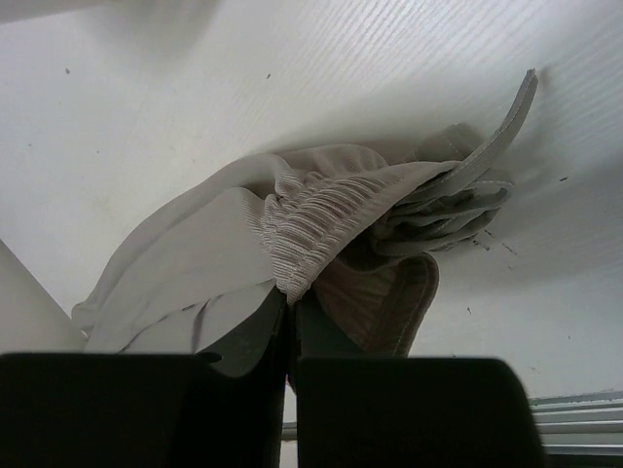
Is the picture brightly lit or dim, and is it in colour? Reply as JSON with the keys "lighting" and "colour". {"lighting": "dim", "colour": "yes, but muted"}
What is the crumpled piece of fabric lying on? The crumpled fabric is lying on a white surface.
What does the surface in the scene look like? It is a flat, pale surface with small dark specks scattered over it.
Where along the depth axis is the point at x=149, y=243, counting from the camera? Use m. Approximately 0.434 m.
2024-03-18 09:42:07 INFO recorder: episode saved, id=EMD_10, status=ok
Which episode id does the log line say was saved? EMD_10
